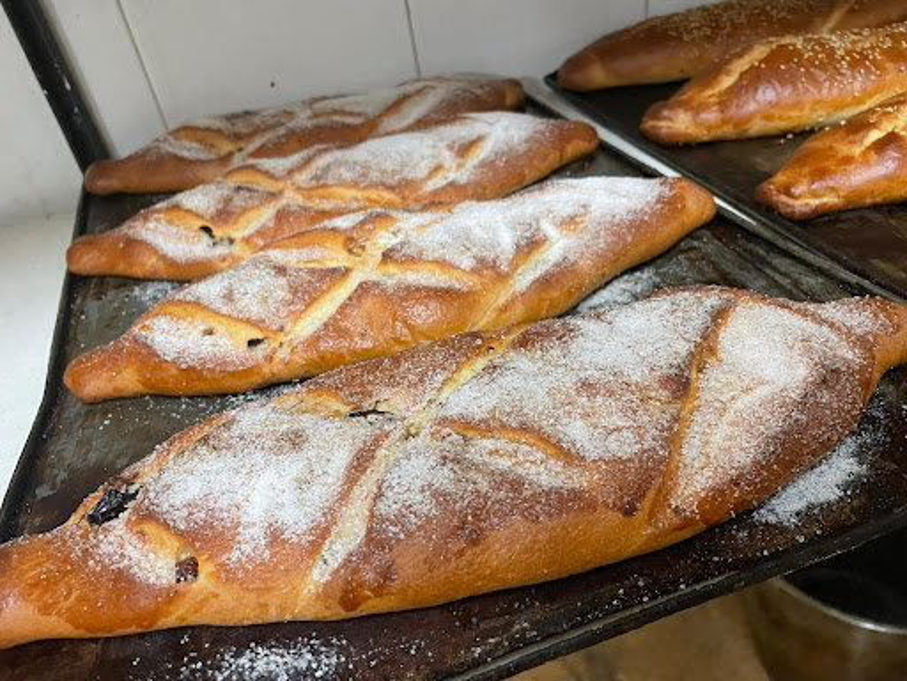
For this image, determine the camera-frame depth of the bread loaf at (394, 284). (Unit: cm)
65.4
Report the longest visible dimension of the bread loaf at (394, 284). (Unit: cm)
36.0
